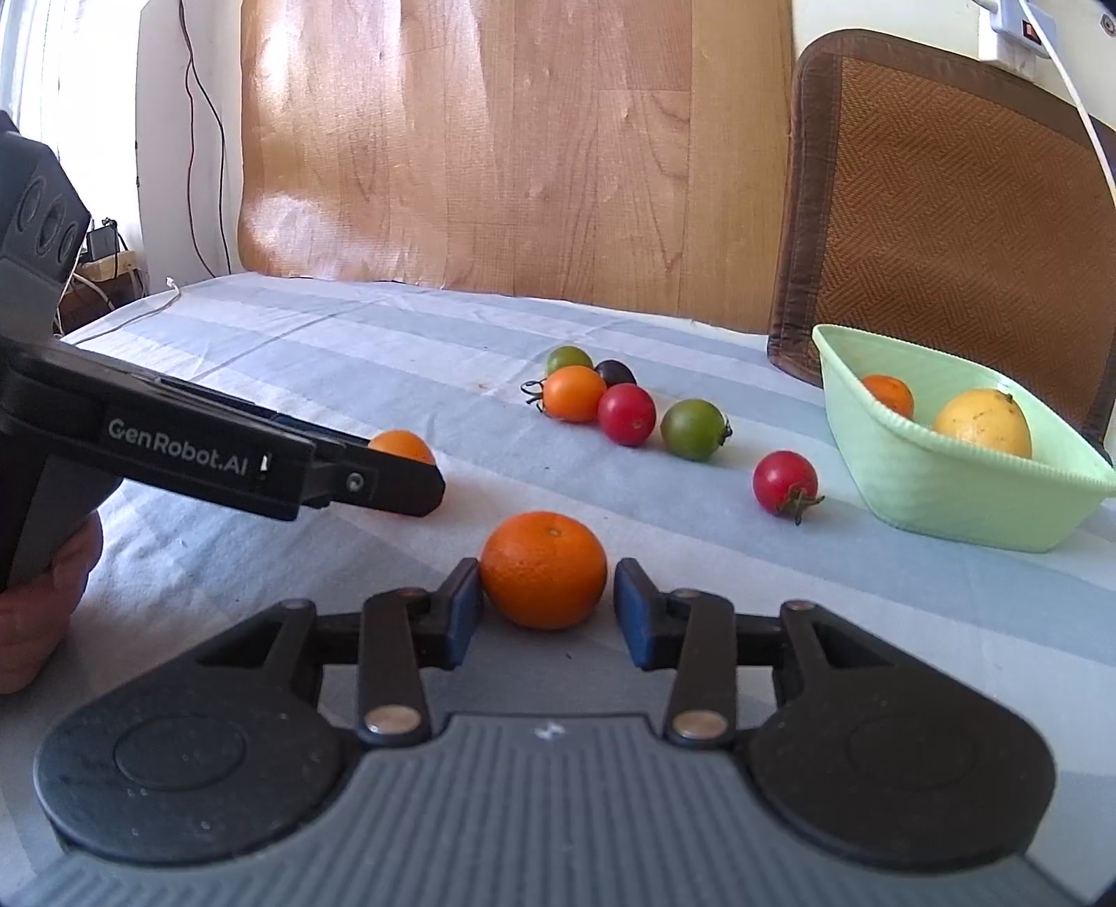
With the gripper opened to 7 centimetres, will the red tomato at [626, 417] fit between the fingers? Return JSON.
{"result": true}
Given the red tomato at [626, 417] and the small orange fruit at [544, 568], return the one farther from the camera. Return JSON.
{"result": "red tomato"}
Find the real distance, not the image one, between the basket at [928, 483] and the small orange fruit at [544, 568]. Answer in cm. Return JSON.
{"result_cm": 16.6}
